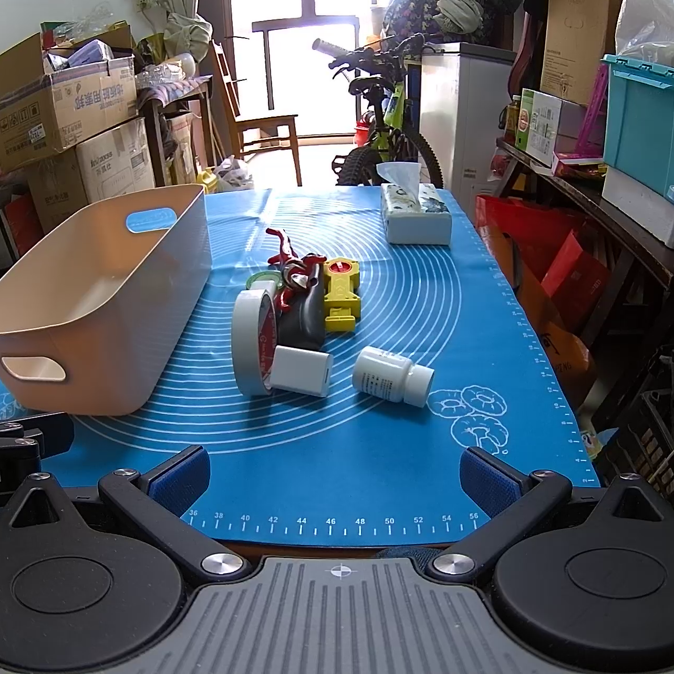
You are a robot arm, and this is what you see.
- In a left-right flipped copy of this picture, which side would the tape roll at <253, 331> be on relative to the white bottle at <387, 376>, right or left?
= right
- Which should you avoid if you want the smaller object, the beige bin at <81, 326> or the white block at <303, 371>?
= the beige bin
